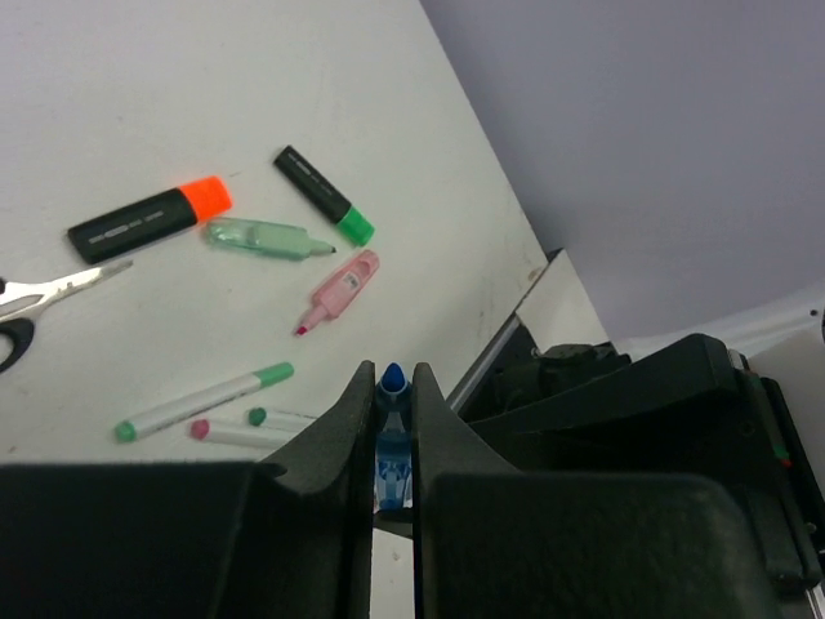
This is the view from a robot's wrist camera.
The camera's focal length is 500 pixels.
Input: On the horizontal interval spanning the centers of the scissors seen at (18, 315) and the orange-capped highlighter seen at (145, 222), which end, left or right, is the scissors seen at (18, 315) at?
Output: left
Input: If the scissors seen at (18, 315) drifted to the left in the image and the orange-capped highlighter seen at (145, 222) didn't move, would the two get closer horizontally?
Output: no
